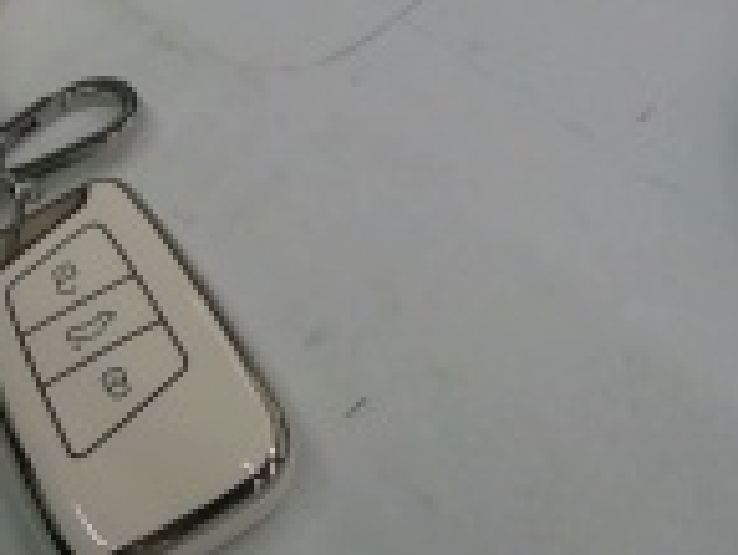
Q1. the point at (139, 292) vs the point at (358, 78), which is further away
[1] the point at (139, 292) [2] the point at (358, 78)
A1. [2] the point at (358, 78)

Q2. Hey, which is nearer the camera, the point at (460, 277) or the point at (195, 445)?
[1] the point at (460, 277) [2] the point at (195, 445)
A2. [2] the point at (195, 445)

Q3. Find out if the point at (73, 206) is farther than 90 millimetres from the camera
[1] No [2] Yes
A3. [2] Yes

Q4. What's the depth to the point at (664, 435)?
[1] 187 millimetres [2] 365 millimetres
A4. [1] 187 millimetres

Q5. What distance separates the point at (348, 399) from the point at (460, 277)?
[1] 151 millimetres [2] 15 millimetres [3] 32 millimetres [4] 69 millimetres
A5. [3] 32 millimetres

Q6. Along the viewing direction, how far away is the point at (348, 399)?
[1] 322 millimetres [2] 188 millimetres [3] 110 millimetres
A6. [2] 188 millimetres

